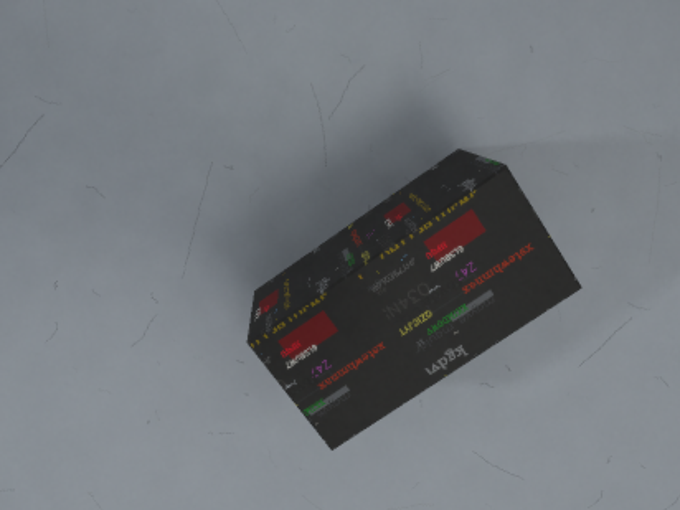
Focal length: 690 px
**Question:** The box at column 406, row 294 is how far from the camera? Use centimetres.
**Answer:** 20.8 cm

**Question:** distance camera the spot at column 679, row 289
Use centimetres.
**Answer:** 27.8 cm

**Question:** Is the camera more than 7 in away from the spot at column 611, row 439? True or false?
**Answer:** True

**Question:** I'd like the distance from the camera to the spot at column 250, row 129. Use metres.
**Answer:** 0.251 m

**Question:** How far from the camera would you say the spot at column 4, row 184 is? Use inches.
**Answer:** 9.8 in

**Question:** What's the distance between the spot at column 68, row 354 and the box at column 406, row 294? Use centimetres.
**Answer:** 14.0 cm

